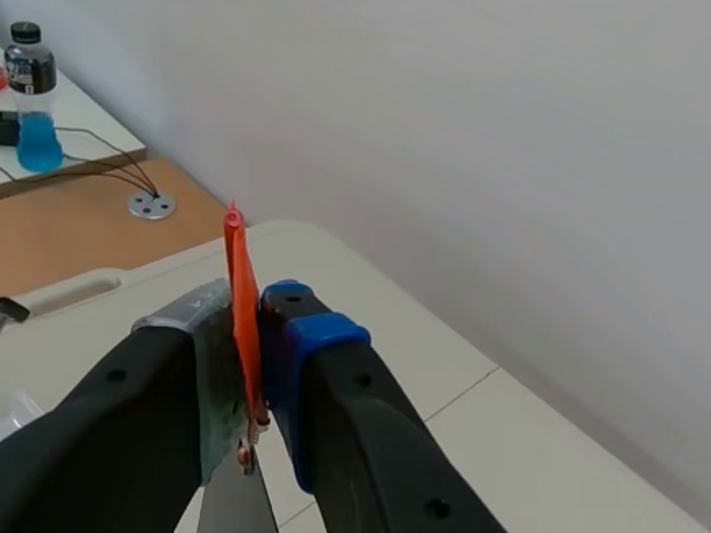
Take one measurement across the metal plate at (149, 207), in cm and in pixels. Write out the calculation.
Actual span ≈ 7.1 cm
Edge pixels: (128, 205), (174, 205)
Span in the image = 174 - 128 = 46 px
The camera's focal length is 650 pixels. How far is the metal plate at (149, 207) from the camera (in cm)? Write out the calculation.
Distance = focal length × actual span / span in the image = 650 × 7.1 / 46 = 100.3 cm
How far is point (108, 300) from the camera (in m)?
0.55
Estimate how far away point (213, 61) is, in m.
0.94
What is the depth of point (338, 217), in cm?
86.7
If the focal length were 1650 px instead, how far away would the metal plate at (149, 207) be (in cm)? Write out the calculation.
Distance = focal length × actual span / span in the image = 1650 × 7.1 / 46 = 254.7 cm
